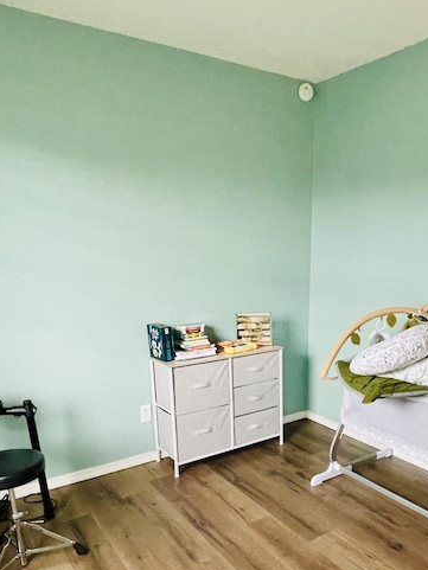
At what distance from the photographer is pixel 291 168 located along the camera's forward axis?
3.42m

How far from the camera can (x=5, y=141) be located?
8.24 ft

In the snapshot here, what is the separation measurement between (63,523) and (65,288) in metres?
1.28

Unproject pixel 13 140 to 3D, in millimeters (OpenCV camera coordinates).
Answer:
(-989, -688, 2529)

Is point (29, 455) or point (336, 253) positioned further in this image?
point (336, 253)

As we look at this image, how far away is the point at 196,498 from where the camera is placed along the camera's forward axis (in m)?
2.38

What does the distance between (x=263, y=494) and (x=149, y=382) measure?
3.41 ft

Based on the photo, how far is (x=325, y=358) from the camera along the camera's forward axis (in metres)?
3.40

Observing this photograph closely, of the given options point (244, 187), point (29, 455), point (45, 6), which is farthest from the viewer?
point (244, 187)

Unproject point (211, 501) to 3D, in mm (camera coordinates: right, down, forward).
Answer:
(-17, 1235, 2328)

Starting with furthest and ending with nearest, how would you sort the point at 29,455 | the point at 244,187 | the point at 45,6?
the point at 244,187
the point at 45,6
the point at 29,455

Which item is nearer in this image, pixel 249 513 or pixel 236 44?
pixel 249 513

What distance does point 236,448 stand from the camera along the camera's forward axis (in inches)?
116

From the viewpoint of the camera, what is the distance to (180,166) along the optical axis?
9.76ft

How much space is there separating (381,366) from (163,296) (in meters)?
1.46

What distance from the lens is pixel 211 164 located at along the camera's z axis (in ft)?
10.1

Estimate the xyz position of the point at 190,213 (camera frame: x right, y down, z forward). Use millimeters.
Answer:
(-135, -425, 3003)

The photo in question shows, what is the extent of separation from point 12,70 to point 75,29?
41cm

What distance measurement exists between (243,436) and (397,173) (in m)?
2.00

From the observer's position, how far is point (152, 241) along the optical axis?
2873mm

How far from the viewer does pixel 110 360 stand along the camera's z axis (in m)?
2.76

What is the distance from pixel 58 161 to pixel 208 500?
6.65 ft

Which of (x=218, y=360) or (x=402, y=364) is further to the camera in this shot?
(x=218, y=360)
